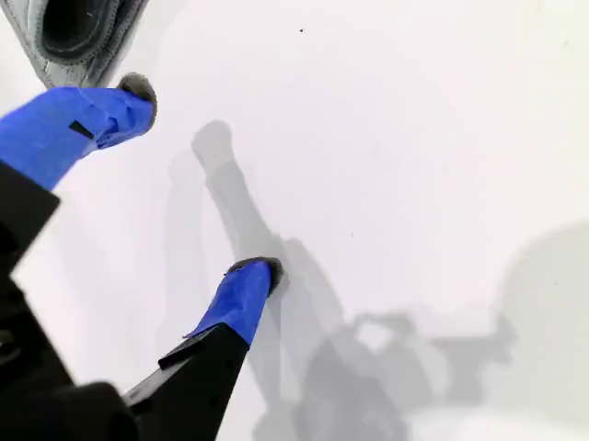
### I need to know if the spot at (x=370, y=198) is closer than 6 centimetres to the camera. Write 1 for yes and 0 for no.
0

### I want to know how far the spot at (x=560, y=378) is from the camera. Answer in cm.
10.5 centimetres

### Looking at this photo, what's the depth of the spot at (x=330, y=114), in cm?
12.2 centimetres

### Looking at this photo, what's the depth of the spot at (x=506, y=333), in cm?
10.9 centimetres

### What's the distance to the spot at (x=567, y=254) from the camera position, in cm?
10.0 centimetres

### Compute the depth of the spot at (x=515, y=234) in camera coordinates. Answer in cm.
10.4 centimetres

